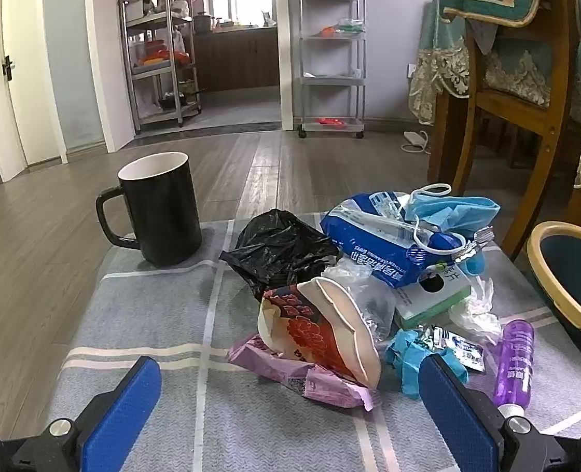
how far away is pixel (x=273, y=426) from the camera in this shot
Along the camera's viewing axis, pixel (x=273, y=426) is 193 mm out.
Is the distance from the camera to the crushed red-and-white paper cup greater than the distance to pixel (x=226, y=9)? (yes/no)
no
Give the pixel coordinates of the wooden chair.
(x=517, y=111)
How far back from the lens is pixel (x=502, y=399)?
From the lens, pixel (x=502, y=399) is about 176 mm away.
